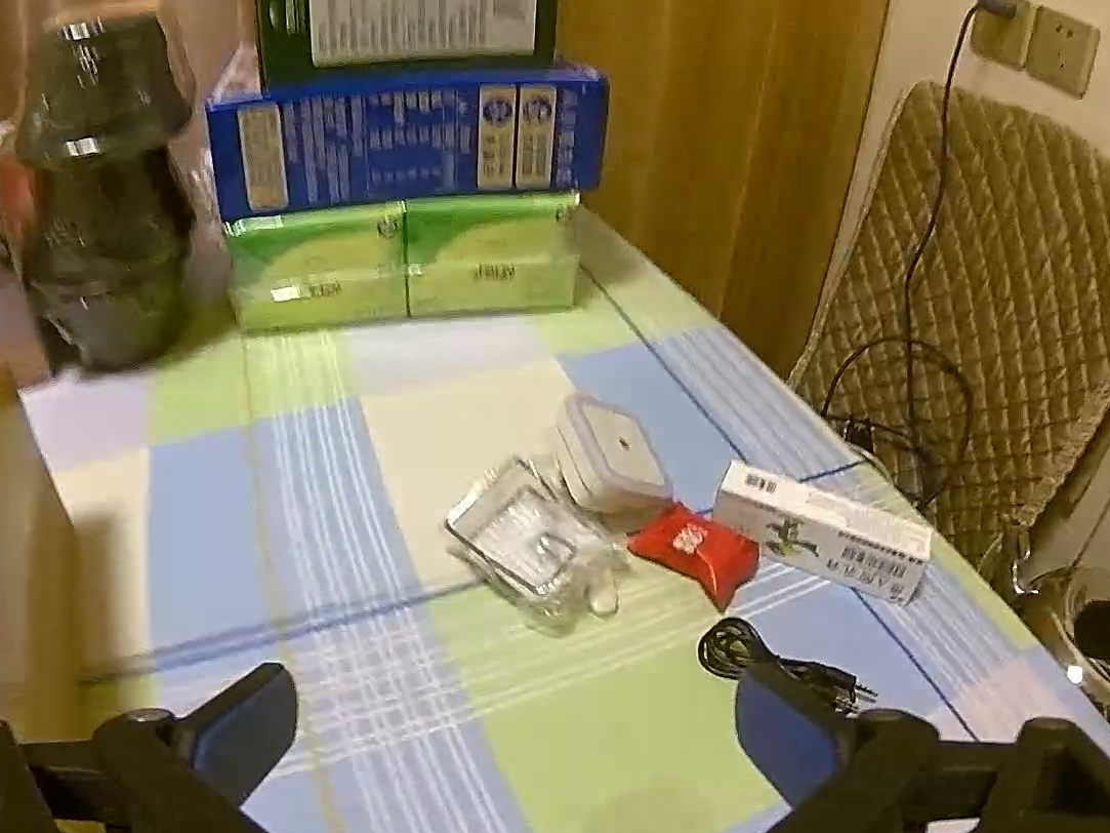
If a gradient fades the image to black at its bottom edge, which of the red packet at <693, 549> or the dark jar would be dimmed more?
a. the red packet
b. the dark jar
a.
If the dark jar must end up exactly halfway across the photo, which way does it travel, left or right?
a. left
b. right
b.
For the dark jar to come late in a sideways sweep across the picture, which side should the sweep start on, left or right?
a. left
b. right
b.
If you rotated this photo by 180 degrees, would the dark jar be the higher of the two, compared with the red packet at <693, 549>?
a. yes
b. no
b.
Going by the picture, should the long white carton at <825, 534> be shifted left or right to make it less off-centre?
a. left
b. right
a.
